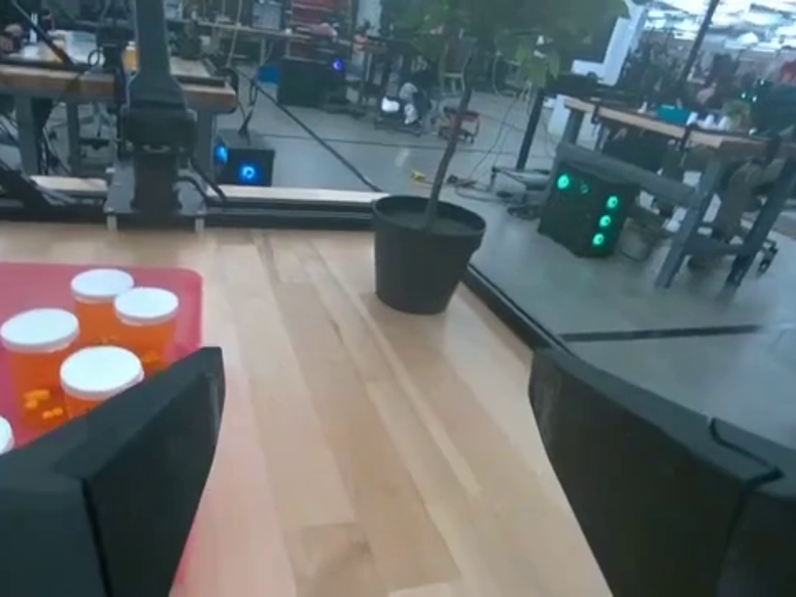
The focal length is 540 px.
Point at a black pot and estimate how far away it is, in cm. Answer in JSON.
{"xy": [422, 256], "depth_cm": 53.4}
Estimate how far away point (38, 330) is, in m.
0.34
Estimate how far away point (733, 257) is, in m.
3.23
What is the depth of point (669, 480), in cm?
7.4
